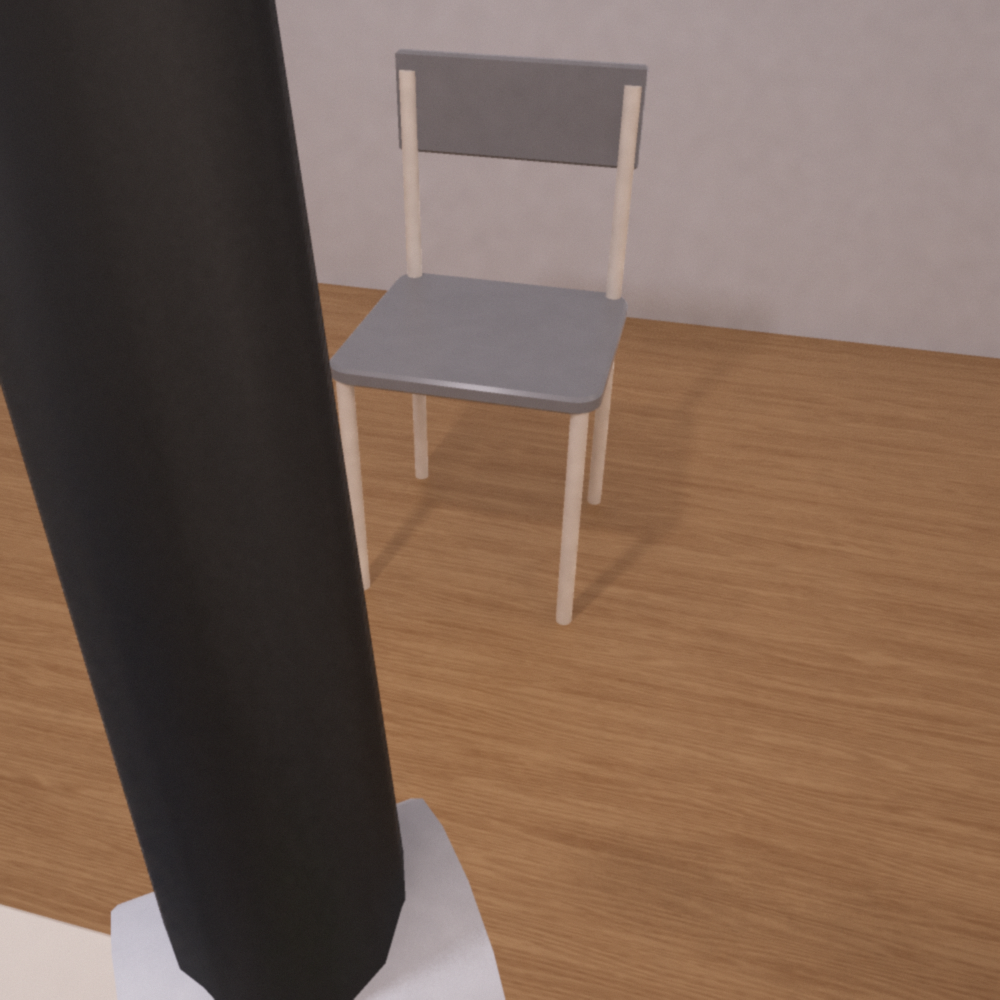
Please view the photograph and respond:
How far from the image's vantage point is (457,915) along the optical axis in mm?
293

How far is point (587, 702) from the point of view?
4.952ft

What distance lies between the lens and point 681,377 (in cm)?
243.4

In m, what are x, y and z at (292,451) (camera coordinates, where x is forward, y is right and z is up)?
(0.213, -0.048, 0.011)

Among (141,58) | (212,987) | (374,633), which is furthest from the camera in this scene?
(374,633)

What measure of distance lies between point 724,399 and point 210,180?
225.4cm

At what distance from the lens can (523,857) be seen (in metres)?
1.277

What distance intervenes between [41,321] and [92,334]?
11 millimetres

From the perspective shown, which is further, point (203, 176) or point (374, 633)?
point (374, 633)

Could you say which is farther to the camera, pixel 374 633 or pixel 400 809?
pixel 374 633

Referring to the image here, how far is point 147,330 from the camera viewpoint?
0.613 ft

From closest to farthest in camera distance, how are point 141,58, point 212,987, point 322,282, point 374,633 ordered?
1. point 141,58
2. point 212,987
3. point 374,633
4. point 322,282

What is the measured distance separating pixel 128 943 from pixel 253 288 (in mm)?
205

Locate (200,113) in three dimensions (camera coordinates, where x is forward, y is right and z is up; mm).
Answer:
(179, -58, 74)

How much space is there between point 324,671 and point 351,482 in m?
1.365

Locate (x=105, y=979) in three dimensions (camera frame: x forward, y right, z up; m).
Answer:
(0.482, -0.204, -0.248)

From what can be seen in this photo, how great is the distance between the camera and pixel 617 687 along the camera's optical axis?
60.53 inches

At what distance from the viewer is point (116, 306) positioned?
18.3 cm

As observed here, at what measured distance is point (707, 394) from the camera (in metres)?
2.362

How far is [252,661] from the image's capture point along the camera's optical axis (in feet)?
0.727

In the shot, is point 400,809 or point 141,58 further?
point 400,809

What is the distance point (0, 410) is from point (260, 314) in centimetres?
234.0

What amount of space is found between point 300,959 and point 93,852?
3.877ft
